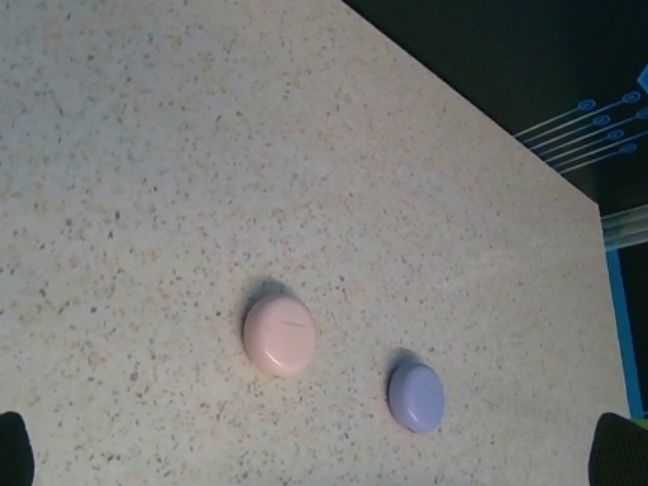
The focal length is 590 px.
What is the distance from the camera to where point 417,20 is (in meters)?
0.534

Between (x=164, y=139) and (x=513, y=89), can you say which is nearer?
(x=164, y=139)

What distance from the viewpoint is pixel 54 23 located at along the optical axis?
12.15 inches

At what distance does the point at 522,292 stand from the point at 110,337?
44.2 cm

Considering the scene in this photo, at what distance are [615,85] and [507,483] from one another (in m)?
0.405

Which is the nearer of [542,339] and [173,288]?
[173,288]

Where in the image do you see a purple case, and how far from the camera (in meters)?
(418,396), 0.415 meters

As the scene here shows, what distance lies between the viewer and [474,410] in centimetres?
49.2

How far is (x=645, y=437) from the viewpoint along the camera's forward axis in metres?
0.085

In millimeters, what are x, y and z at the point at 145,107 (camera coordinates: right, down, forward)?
(-105, -79, 336)

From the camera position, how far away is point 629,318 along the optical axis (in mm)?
824

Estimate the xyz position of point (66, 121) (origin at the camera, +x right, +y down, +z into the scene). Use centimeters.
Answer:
(-13.5, -6.4, 29.9)

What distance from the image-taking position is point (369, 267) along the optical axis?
0.443 meters

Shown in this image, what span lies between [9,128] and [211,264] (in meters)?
0.128

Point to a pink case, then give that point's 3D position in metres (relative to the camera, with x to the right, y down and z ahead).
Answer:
(280, 334), at (-0.025, 0.053, 0.340)

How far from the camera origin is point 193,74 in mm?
369

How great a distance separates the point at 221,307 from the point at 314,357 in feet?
0.253

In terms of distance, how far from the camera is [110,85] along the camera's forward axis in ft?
1.063

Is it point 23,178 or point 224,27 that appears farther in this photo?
point 224,27
